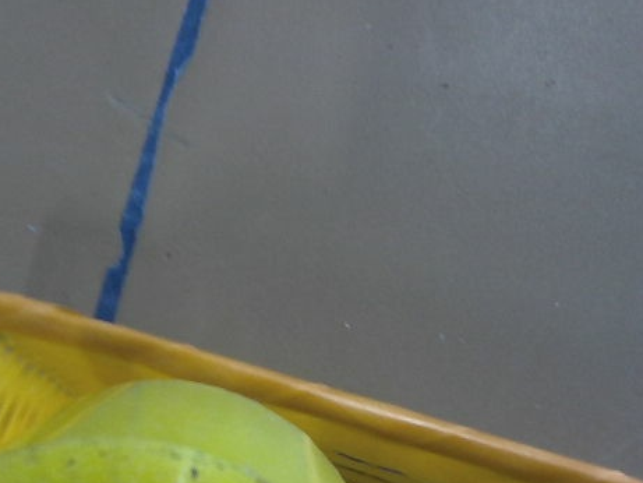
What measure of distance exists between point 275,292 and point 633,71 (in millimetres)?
170

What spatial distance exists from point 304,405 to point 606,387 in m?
0.126

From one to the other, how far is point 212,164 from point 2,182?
0.103 m

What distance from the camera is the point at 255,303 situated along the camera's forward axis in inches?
10.77

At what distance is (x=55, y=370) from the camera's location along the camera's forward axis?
24.0 centimetres

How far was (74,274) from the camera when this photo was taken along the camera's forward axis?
0.287 metres

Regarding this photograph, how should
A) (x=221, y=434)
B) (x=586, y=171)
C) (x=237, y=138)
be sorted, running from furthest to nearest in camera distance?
(x=237, y=138) → (x=586, y=171) → (x=221, y=434)

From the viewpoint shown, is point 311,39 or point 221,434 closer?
point 221,434

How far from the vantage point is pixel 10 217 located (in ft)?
0.968

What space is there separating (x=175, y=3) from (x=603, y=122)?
19.2 centimetres

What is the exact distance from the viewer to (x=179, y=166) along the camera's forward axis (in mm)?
287

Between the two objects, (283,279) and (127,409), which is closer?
(127,409)

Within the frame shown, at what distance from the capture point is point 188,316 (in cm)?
27.7

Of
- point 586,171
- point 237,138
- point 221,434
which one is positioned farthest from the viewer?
point 237,138

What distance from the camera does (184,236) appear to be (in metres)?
0.282

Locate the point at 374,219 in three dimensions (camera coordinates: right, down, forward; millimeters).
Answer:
(22, -9, 272)

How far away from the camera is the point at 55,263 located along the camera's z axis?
289 millimetres

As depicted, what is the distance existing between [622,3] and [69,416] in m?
0.262

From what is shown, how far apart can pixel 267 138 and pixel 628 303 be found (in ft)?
0.528

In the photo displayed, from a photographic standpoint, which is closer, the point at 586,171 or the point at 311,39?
the point at 586,171

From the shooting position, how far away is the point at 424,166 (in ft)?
0.894

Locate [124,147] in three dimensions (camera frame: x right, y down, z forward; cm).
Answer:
(-8.9, -4.3, 29.2)

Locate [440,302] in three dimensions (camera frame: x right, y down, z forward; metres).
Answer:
(0.048, 0.025, 0.263)
